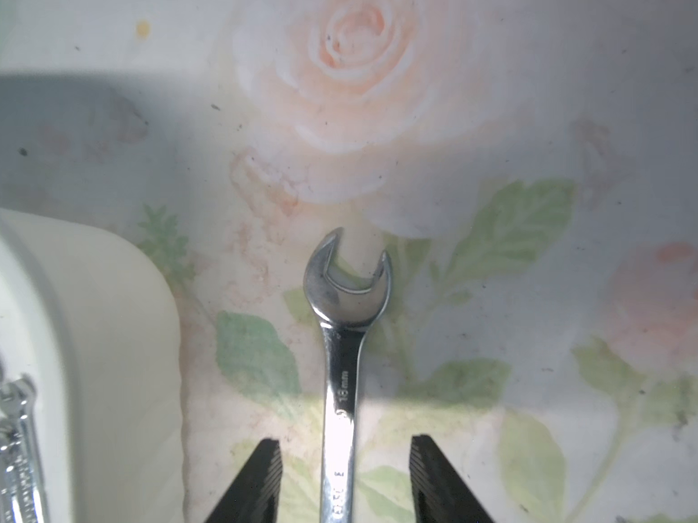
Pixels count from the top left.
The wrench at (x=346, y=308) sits 2 inches from the gripper's fingertips.
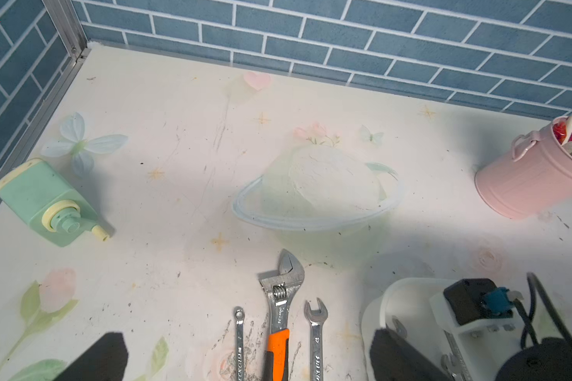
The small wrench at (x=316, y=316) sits 10 inches from the gripper's fingertips.
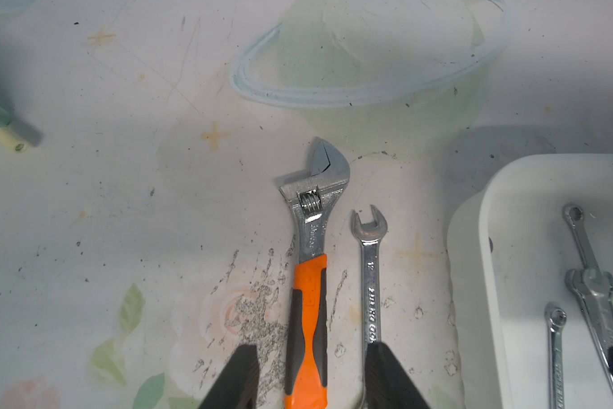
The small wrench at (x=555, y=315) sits 9 inches from the gripper's fingertips.
